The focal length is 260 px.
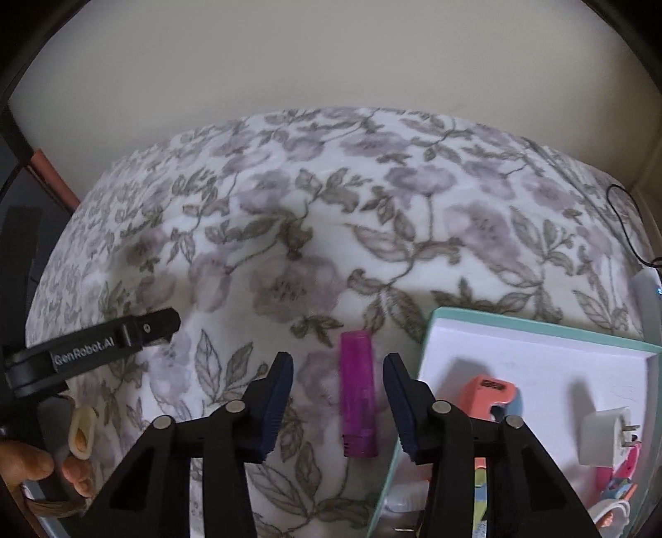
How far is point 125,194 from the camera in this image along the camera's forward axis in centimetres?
33.4

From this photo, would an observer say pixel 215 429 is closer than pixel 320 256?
Yes

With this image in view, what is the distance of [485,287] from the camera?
0.545 feet

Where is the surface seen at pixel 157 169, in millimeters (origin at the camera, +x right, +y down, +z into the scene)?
(-323, -222, 340)

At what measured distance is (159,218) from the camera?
26.7 centimetres

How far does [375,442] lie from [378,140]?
29.4 cm

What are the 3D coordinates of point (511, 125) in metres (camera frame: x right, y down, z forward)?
(0.267, -0.254, 0.254)

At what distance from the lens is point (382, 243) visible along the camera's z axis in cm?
19.0

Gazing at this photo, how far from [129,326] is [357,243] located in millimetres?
165

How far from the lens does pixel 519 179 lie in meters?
0.21

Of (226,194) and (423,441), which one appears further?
(226,194)

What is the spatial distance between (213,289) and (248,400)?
15.3cm

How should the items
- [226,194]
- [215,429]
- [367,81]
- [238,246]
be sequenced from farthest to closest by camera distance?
[367,81] > [226,194] > [238,246] > [215,429]

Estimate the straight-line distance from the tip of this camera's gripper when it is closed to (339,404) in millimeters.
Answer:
42

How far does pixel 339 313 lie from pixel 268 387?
10.0 centimetres

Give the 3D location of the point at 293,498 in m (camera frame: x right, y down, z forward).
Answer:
(-0.028, 0.136, 0.126)

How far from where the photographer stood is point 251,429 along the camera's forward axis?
0.211 ft

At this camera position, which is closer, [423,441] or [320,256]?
[423,441]

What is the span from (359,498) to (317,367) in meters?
0.10

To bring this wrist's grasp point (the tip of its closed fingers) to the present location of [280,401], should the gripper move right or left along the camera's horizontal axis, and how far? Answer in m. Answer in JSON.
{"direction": "left", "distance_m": 0.021}

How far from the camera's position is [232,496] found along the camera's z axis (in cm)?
3.8

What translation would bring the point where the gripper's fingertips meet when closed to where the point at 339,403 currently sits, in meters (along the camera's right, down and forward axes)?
(0.001, 0.034, 0.022)

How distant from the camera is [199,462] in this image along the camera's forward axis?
14.2 cm

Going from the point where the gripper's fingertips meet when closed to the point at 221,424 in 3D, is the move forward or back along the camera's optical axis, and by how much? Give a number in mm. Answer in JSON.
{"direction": "back", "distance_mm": 68}

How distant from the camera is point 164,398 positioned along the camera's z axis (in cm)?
16.6

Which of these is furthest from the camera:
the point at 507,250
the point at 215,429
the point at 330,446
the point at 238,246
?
the point at 238,246

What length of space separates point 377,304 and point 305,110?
33.2 centimetres
